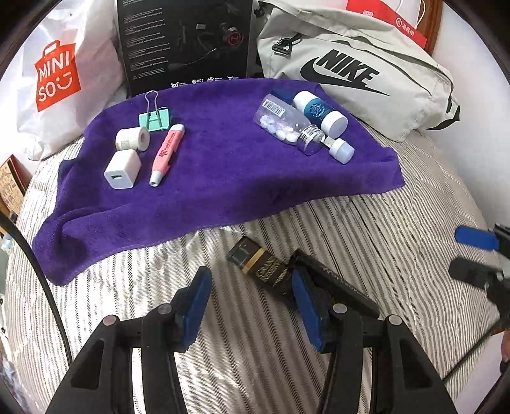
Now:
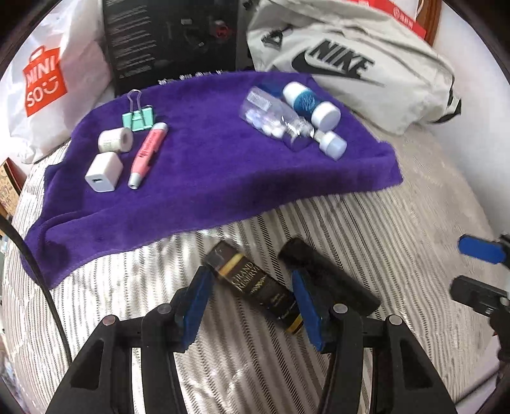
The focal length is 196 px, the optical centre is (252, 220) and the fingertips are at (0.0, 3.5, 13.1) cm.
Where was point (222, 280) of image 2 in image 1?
[247, 273]
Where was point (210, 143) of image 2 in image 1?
[227, 146]
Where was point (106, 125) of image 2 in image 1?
[121, 125]
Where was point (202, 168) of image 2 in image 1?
[221, 169]
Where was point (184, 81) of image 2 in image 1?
[196, 85]
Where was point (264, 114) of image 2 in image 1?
[277, 119]
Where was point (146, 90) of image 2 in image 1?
[162, 92]
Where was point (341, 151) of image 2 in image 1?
[349, 156]
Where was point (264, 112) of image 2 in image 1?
[278, 118]
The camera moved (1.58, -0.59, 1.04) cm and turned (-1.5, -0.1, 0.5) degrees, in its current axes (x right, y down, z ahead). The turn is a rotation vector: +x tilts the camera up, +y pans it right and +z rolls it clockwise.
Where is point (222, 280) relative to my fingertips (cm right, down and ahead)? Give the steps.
Same point in image 1: (247, 273)
Lens distortion: small
Corrected for the turn = (247, 273) rotated by (1.5, 0.1, -0.5) degrees = (248, 268)
Shift in x = 248 - 222 = 26 px
Pixels from centre = 248 - 252 = -4 px
Depth = (focal length · move right - pixels from centre · move ahead) / shift = (196 · 1.58 - (-4) · 1.04) / 26 = (309.68 - (-4.16)) / 26 = 313.84 / 26 = 12.1 cm
Right of the camera = (x - centre x) · depth / focal length = (222 - 252) · 12.1 / 196 = -1.9 cm
Down from the camera = (y - centre y) · depth / focal length = (280 - 220) · 12.1 / 196 = 3.7 cm
From the fingertips = (right, down, depth) - fingertips = (-1.9, 3.7, 12.1) - (0.0, 3.5, 13.1) = (-1.9, 0.2, -1.0) cm
Would the fingertips close on that exact spot? yes
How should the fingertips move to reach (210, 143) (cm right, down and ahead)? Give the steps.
Same point in image 1: (227, 146)
Lens distortion: too large to triangulate
Depth ≈ 18.0 cm
Right of the camera ≈ -4.1 cm
Down from the camera ≈ -7.7 cm
From the fingertips = (right, down, depth) - fingertips = (-4.1, -7.7, 18.0) - (0.0, 3.5, 13.1) = (-4.1, -11.2, 4.9) cm
Would the fingertips close on that exact spot? no
